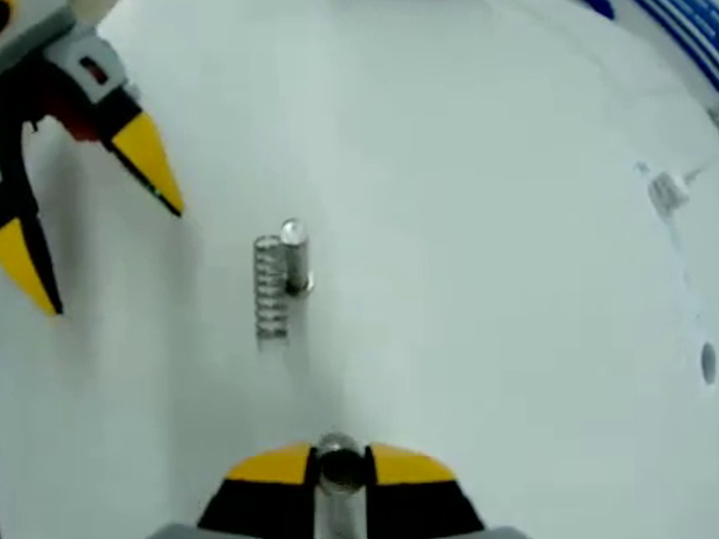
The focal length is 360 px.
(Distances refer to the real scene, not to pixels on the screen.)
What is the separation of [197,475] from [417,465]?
0.119 m

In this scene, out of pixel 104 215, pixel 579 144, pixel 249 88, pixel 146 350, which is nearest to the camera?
pixel 146 350

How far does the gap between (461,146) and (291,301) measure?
16.3 cm

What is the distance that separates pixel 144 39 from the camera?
0.262 m

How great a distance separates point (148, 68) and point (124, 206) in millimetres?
159

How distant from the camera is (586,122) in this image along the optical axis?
0.289m

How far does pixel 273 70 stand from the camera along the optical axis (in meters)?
0.251

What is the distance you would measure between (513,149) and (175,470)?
307mm

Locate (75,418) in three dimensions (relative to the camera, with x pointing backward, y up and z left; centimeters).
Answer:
(-13.6, -8.1, 15.5)

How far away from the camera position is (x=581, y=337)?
19.6 centimetres

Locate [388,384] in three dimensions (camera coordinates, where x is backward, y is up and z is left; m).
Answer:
(-0.171, -0.057, -0.015)

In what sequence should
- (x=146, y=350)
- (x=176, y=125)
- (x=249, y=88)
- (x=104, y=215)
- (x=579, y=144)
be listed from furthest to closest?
(x=579, y=144) → (x=249, y=88) → (x=176, y=125) → (x=104, y=215) → (x=146, y=350)

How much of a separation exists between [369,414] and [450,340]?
0.058 metres

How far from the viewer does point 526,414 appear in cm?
17.3

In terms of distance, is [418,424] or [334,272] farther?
[334,272]

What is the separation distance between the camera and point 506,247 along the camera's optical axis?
21.2 centimetres

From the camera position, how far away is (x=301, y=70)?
0.833ft

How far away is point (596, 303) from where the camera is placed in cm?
20.8

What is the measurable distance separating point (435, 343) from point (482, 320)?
0.032 metres

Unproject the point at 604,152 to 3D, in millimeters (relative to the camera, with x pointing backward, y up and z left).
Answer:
(-275, 115, -241)

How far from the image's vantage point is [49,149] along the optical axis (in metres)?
0.199

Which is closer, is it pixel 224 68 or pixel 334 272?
pixel 334 272

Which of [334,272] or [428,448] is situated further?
[334,272]
